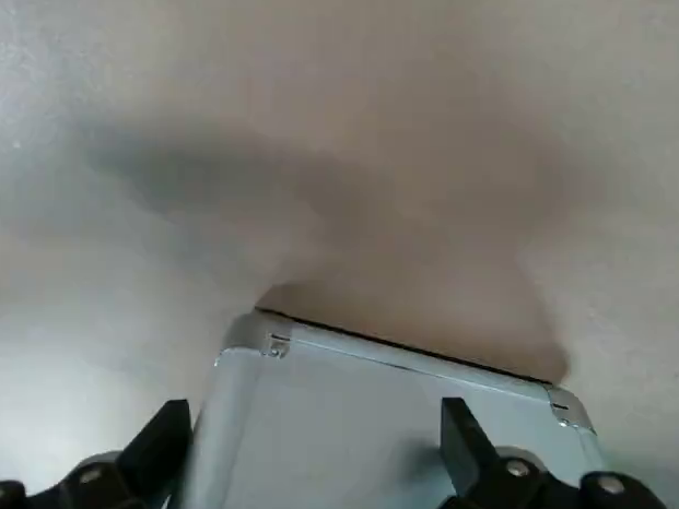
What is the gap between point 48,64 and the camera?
0.385ft

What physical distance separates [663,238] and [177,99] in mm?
161

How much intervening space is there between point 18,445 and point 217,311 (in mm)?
206

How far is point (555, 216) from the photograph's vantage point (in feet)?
0.452

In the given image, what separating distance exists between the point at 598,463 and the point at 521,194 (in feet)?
0.371

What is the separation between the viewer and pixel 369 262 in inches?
6.11

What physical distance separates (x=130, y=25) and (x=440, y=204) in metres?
0.101

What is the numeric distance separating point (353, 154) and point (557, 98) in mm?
58

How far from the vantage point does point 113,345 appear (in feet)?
0.649

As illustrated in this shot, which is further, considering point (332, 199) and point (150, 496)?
point (332, 199)

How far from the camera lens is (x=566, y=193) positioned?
13.2cm

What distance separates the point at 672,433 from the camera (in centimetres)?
21.5

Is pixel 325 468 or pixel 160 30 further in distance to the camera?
pixel 325 468

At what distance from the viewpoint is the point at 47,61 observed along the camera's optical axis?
0.117 meters

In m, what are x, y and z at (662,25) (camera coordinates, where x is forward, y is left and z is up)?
(0.102, -0.078, 0.056)

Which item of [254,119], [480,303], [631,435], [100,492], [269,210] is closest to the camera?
[100,492]

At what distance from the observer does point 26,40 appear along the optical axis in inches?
4.48

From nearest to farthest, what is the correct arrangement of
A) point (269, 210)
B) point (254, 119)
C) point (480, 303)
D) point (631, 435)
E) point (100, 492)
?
point (100, 492) → point (254, 119) → point (269, 210) → point (480, 303) → point (631, 435)

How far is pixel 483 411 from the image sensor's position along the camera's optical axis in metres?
0.162

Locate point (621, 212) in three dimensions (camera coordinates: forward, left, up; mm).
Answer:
(135, -91, 14)

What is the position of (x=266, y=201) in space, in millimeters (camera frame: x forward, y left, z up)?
(141, 24, 18)
